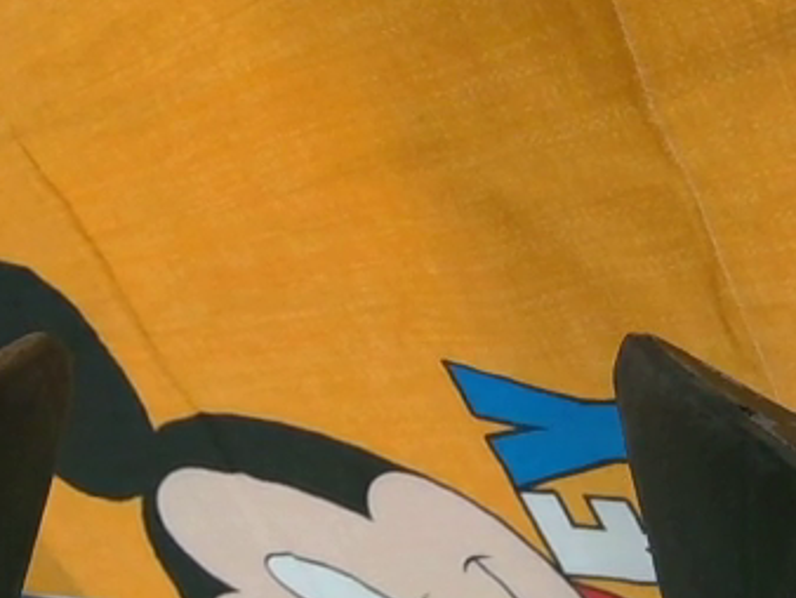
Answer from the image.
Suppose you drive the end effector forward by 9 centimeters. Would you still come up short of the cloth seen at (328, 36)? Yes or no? Yes
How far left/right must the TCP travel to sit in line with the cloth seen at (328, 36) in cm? left 0.5
